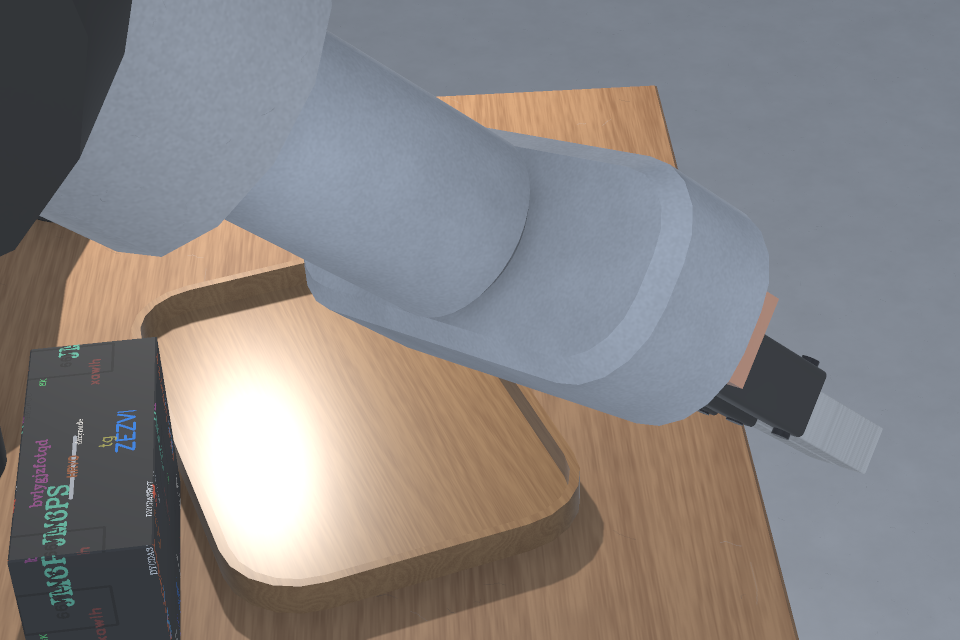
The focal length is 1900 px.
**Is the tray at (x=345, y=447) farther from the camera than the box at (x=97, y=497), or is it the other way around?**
the tray

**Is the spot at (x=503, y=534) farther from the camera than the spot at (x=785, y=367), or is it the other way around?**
the spot at (x=503, y=534)

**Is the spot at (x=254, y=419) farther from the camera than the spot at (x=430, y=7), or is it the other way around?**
the spot at (x=430, y=7)

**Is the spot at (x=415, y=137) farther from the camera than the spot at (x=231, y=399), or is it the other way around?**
the spot at (x=231, y=399)

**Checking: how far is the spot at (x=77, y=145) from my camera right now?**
284 millimetres

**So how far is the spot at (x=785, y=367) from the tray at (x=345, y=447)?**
617 millimetres

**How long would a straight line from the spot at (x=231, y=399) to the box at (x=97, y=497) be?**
218 millimetres

